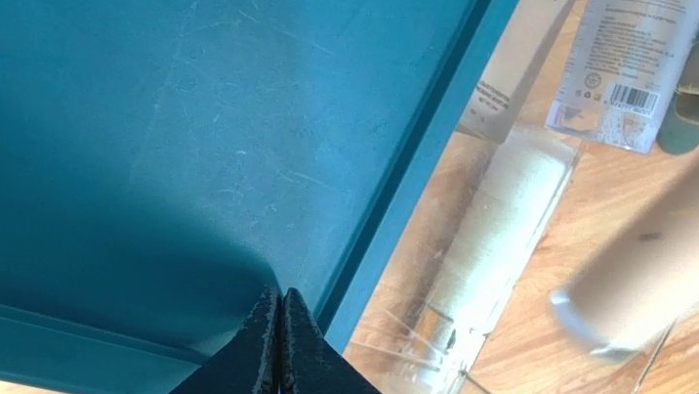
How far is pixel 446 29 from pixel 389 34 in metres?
0.015

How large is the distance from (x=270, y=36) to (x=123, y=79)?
0.031 m

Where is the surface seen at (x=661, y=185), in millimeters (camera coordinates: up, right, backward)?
(7, 214, -462)

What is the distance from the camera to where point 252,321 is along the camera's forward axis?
12.2 centimetres

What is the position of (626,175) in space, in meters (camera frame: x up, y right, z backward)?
(0.014, 0.182, -0.442)

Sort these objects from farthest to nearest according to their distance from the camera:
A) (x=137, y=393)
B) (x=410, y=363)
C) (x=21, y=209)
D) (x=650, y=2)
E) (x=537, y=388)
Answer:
1. (x=537, y=388)
2. (x=410, y=363)
3. (x=650, y=2)
4. (x=137, y=393)
5. (x=21, y=209)

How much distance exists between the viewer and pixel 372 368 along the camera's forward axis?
0.387 meters

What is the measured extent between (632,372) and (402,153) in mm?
448

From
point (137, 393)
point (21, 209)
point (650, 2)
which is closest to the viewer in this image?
point (21, 209)

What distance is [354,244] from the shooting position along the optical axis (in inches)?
6.00

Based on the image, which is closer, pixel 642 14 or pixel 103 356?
pixel 103 356

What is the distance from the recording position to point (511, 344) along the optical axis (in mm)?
441

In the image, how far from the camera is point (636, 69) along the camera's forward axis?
0.246 m

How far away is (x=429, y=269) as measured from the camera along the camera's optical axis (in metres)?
0.384

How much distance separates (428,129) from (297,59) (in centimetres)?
3.6

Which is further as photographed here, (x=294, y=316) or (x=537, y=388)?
(x=537, y=388)

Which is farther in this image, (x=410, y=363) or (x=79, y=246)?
(x=410, y=363)

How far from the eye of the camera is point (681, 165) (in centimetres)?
46.6

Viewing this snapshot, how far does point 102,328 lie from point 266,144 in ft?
0.171

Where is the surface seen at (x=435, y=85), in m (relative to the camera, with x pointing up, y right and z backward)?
(0.025, 0.019, -0.150)

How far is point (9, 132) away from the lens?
10.8cm

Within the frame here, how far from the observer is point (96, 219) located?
12.1cm

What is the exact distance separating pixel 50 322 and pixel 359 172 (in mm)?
74
